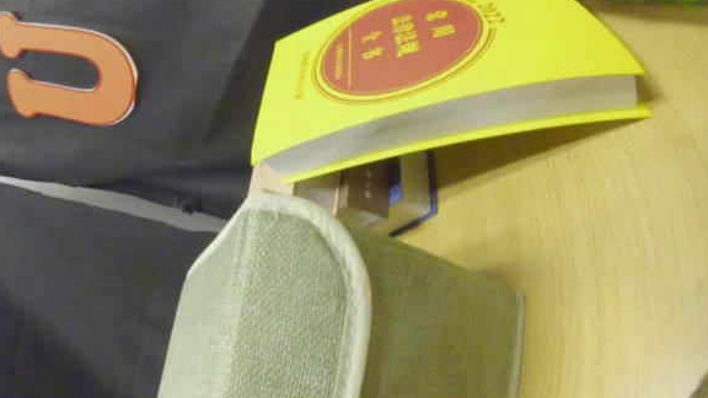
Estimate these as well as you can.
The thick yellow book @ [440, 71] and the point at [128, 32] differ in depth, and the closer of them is the thick yellow book @ [440, 71].
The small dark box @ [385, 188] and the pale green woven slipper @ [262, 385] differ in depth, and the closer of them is the pale green woven slipper.
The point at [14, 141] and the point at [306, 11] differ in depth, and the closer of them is the point at [306, 11].
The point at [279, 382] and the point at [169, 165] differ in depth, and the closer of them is the point at [279, 382].
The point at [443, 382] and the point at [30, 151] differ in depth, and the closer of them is the point at [443, 382].
